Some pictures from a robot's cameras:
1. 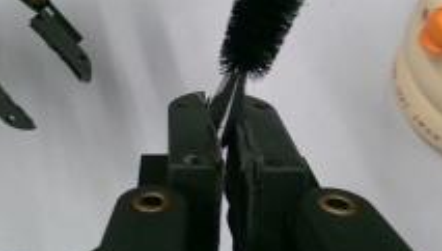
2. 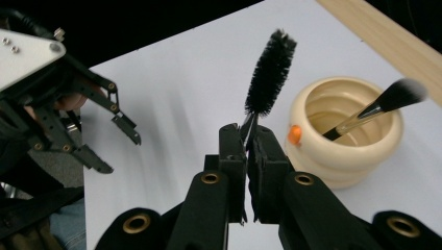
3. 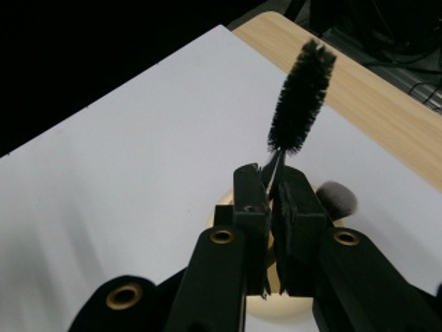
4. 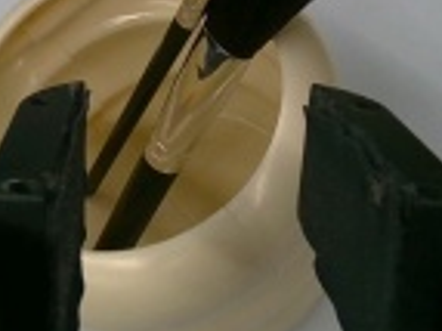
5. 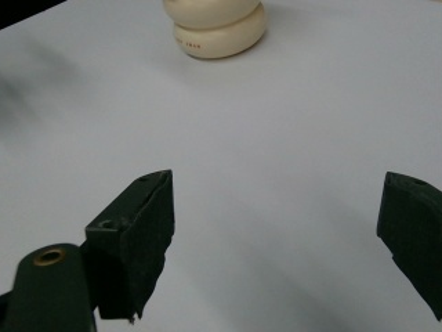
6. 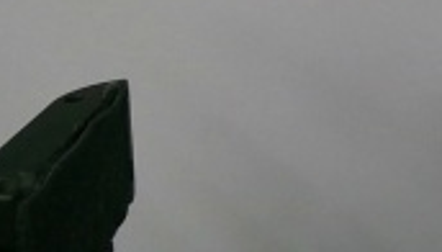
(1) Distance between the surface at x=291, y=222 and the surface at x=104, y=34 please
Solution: Approximately 11.0 cm.
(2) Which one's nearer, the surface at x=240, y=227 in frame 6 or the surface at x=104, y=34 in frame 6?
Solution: The surface at x=240, y=227 in frame 6.
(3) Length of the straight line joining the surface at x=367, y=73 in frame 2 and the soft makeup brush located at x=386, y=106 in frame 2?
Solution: Approximately 18.1 cm.
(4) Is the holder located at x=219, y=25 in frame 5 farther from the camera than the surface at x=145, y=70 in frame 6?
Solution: Yes.
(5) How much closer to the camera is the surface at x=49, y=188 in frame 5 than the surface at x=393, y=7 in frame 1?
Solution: 7.3 cm.
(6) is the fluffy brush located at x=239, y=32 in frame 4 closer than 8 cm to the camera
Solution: No.
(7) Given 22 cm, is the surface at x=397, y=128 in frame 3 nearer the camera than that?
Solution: No.
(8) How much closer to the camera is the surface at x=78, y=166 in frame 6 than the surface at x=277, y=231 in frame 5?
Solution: 10.1 cm.
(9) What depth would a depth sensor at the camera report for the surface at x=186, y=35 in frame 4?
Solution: Approximately 16.4 cm.
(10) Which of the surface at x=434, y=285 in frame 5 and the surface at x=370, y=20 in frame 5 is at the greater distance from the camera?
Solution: The surface at x=370, y=20 in frame 5.
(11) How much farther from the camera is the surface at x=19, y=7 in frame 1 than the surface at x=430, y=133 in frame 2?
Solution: 7.7 cm.
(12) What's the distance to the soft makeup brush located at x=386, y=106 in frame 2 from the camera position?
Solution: Approximately 20.2 cm.
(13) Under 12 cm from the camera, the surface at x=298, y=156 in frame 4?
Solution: No.
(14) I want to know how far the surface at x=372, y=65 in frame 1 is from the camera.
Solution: Approximately 30.6 cm.
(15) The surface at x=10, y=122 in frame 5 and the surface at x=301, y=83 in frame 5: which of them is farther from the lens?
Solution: The surface at x=10, y=122 in frame 5.
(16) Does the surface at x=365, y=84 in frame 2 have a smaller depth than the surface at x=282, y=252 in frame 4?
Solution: No.
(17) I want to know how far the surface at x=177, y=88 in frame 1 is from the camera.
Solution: Approximately 31.4 cm.
